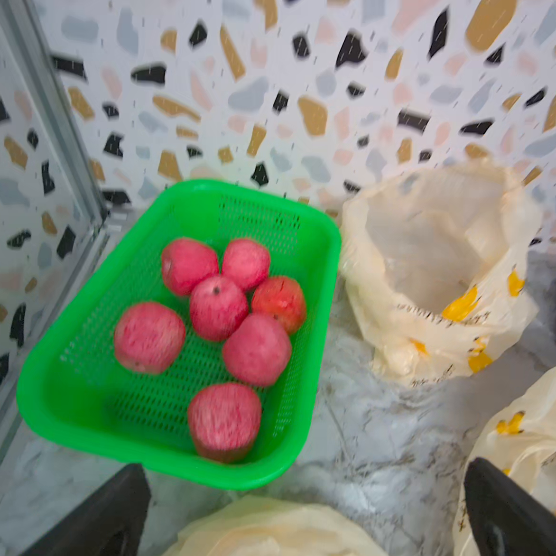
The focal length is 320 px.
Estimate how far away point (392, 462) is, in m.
0.379
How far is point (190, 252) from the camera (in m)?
0.423
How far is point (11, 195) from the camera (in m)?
0.403
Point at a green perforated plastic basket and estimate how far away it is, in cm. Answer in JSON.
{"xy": [54, 384], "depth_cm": 29.3}
